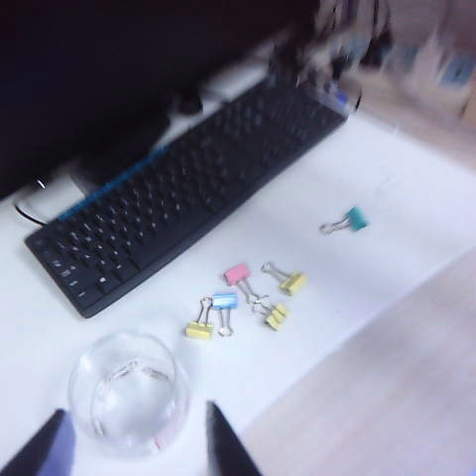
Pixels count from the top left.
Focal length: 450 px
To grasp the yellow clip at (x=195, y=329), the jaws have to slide right.
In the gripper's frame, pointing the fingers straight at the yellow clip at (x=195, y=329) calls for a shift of 20 mm to the right and 233 mm down.
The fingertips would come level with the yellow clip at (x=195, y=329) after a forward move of 303 mm.
